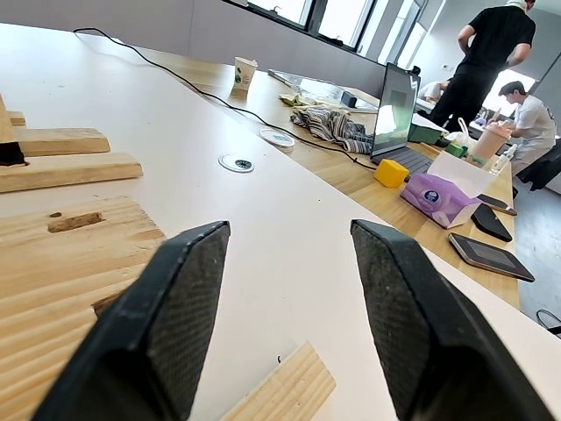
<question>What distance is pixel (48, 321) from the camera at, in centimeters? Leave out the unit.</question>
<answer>15.6</answer>
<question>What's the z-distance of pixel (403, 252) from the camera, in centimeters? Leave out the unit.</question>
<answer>7.0</answer>
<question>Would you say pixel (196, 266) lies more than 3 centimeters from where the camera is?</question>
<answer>yes</answer>
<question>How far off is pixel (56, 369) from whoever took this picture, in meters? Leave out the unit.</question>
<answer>0.141</answer>
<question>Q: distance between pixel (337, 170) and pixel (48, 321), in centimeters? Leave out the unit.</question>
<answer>56.3</answer>
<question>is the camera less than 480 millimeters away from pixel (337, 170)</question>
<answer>no</answer>
